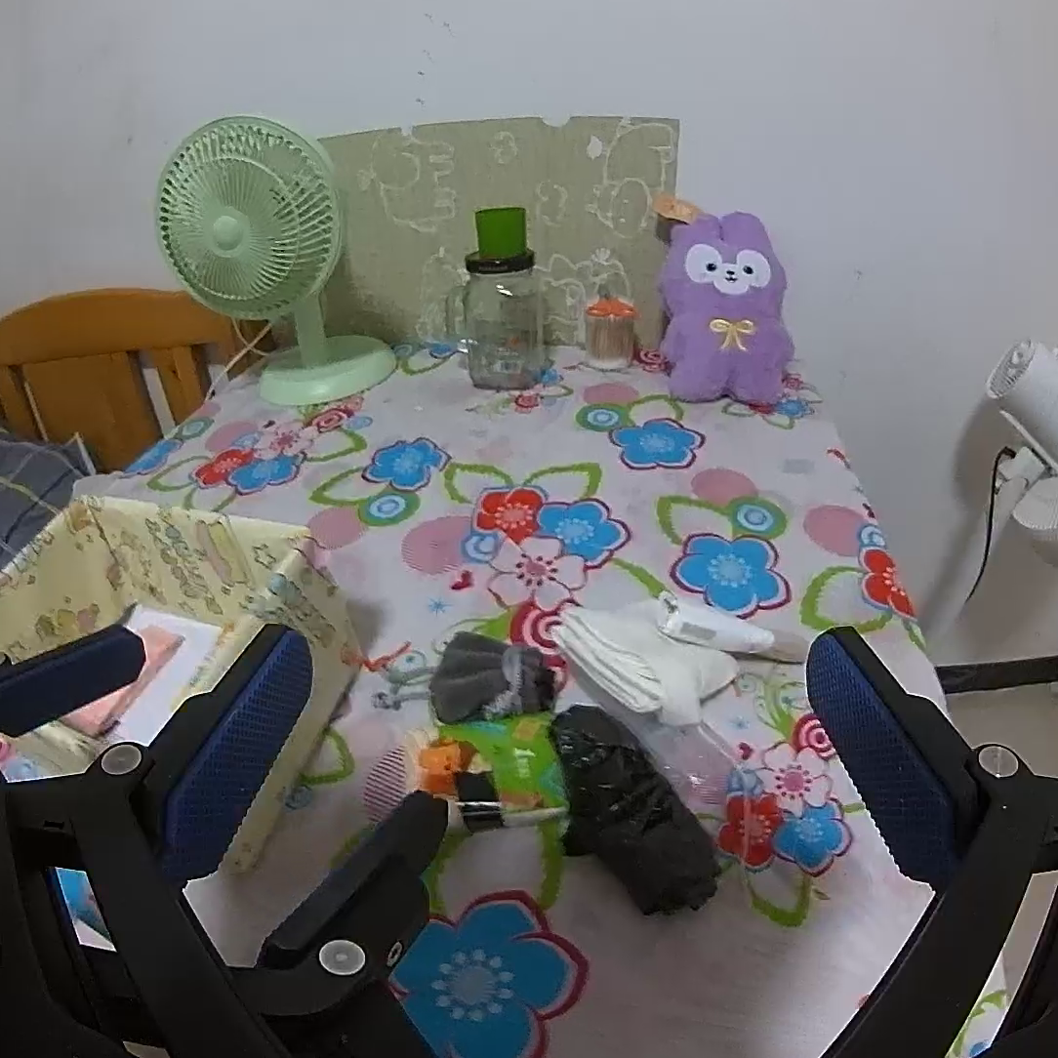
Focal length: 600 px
### Compare the grey sock with the green lid: which one is closer to the camera?
1. the green lid
2. the grey sock
2. the grey sock

### How far into the scene is the purple plush rabbit, counting from the camera?
1. 1.149 m
2. 0.286 m
3. 0.573 m
4. 0.143 m
3. 0.573 m

### Does the grey sock fit in 0.04 m of space side to side?
1. Yes
2. No
2. No

### Between the flowered table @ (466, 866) and the yellow fabric box, which is nearer the lens?
1. the flowered table
2. the yellow fabric box
1. the flowered table

### What's nearer the camera in this picture, the green fan or the small jar?
1. the green fan
2. the small jar
1. the green fan

